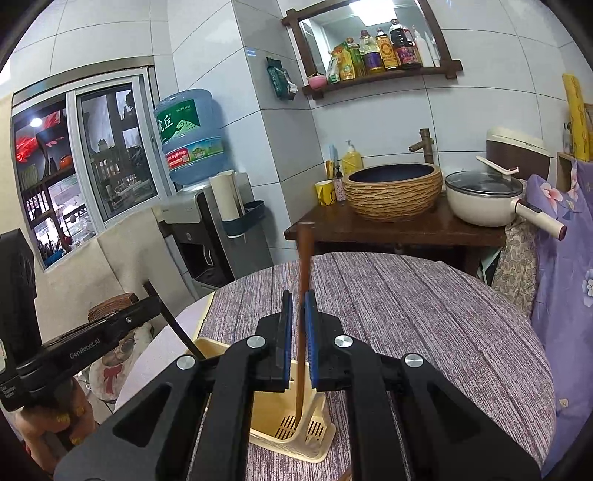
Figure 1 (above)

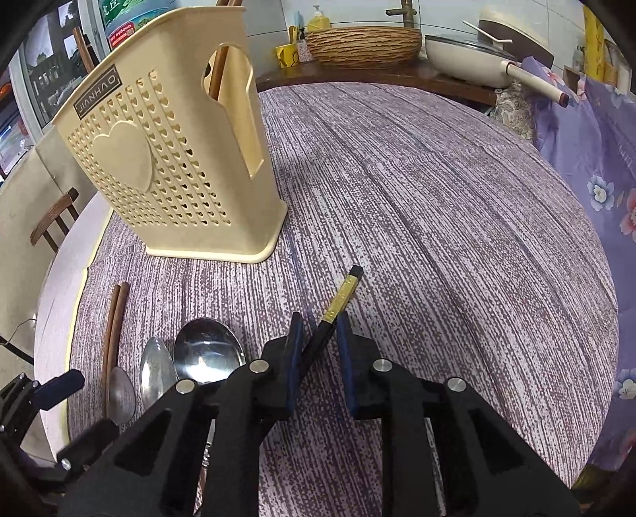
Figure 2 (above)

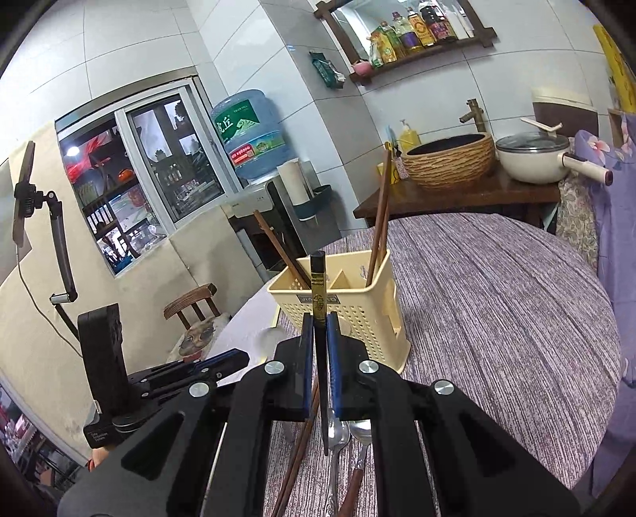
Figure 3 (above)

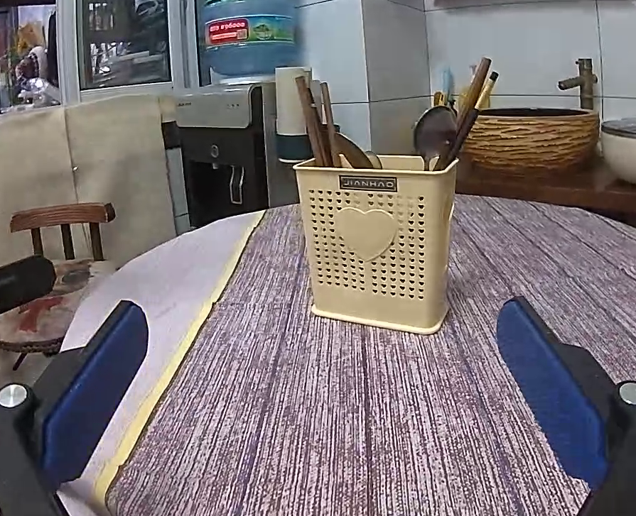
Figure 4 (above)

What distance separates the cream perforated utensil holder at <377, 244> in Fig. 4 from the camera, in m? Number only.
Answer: 0.38
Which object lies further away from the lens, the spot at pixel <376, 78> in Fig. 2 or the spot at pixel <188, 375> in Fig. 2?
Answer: spot at pixel <376, 78> in Fig. 2
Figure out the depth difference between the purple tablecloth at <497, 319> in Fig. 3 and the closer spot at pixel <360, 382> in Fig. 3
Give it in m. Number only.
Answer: 0.19
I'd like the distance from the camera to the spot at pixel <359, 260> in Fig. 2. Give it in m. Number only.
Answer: 0.15
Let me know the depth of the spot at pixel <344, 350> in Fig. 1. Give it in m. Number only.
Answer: 0.07
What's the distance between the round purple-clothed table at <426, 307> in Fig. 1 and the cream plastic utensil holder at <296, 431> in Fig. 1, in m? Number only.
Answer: 0.34
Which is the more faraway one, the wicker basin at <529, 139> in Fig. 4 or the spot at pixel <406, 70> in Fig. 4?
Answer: spot at pixel <406, 70> in Fig. 4
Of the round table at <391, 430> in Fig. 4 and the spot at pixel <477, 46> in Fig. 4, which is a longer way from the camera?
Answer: spot at pixel <477, 46> in Fig. 4
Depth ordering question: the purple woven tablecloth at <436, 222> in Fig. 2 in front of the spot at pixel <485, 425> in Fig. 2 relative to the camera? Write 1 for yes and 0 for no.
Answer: 0
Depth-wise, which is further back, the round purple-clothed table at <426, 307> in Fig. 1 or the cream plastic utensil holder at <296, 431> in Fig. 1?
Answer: round purple-clothed table
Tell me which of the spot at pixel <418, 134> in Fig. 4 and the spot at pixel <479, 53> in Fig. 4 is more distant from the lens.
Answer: spot at pixel <479, 53> in Fig. 4
